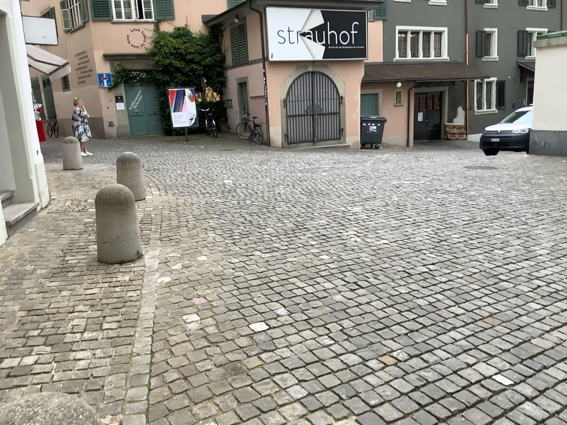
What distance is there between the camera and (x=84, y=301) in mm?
3387

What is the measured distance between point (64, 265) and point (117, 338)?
157 cm

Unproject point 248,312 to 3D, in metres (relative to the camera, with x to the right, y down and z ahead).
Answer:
(-0.21, 0.67, 3.18)

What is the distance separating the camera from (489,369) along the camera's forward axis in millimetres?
2543

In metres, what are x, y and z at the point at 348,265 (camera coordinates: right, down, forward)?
(0.60, 0.46, 4.06)

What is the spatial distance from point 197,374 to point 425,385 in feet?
3.85

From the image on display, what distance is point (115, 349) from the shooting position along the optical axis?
2.73 meters

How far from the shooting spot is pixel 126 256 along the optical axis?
4230 millimetres

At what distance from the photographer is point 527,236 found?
4969 millimetres

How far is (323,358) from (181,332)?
0.90 metres

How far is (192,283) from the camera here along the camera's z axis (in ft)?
12.1

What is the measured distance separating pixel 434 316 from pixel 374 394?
40.5 inches

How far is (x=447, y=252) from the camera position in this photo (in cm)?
444

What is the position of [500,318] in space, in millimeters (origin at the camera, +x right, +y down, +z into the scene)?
(1474, 705, 3131)

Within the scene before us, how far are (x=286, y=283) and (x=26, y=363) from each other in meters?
1.82

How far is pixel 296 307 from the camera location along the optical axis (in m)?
3.25

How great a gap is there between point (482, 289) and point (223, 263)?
82.9 inches

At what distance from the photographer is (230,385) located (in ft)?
7.79
